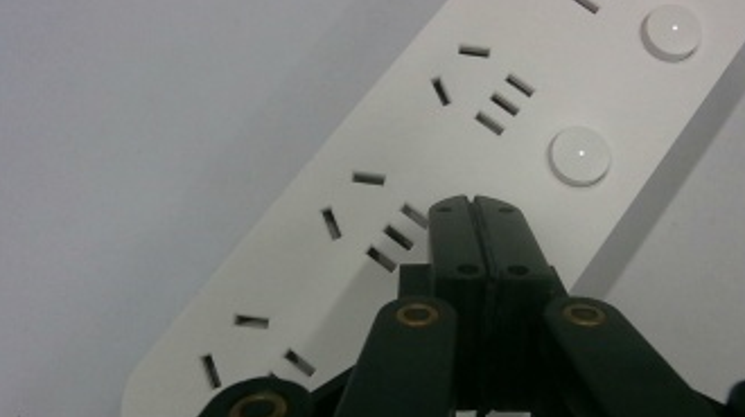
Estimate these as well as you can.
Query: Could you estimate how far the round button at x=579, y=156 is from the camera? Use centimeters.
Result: 11.8 centimeters.
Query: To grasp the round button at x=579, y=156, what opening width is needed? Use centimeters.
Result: 1.5 centimeters.
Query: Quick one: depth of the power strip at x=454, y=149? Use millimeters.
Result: 119 millimeters.
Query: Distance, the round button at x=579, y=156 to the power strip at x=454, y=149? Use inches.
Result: 1.2 inches.
